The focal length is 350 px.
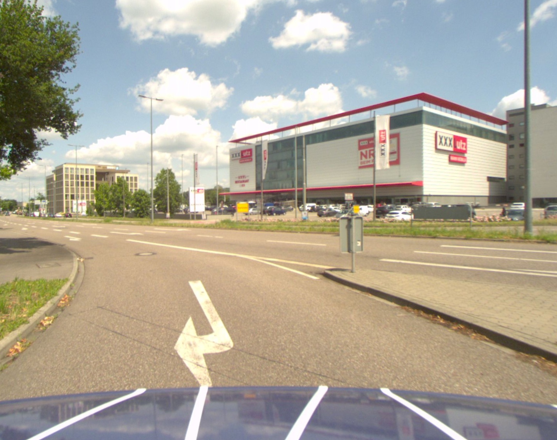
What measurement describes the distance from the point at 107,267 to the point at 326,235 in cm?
1061

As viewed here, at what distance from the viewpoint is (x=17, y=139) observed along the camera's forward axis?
46.0 ft

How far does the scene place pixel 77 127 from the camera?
13.4 meters

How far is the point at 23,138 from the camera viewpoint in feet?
45.6

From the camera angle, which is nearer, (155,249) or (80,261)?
(80,261)

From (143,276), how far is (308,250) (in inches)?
247

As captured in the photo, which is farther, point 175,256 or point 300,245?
point 300,245

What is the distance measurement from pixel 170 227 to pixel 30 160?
13502 millimetres

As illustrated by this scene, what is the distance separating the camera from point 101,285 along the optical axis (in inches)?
295

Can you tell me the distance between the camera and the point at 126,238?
749 inches

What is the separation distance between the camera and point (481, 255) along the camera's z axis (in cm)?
1135

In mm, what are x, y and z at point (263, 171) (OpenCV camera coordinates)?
(-2514, -6407, 47290)

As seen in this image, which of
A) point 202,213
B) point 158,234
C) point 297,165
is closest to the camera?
point 158,234

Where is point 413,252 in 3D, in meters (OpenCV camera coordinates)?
(4.02, 0.99, 12.31)

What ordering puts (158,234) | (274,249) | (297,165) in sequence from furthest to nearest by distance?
1. (297,165)
2. (158,234)
3. (274,249)

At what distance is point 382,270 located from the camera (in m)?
9.40

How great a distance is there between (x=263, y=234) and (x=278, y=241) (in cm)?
352

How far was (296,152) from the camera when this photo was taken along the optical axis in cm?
5224

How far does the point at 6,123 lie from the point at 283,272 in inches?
388

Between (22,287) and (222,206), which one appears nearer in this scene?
(22,287)

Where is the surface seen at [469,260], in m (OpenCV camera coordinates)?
(4.80, 1.03, 10.62)

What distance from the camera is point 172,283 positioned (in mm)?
7724

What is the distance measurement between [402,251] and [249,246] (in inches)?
212
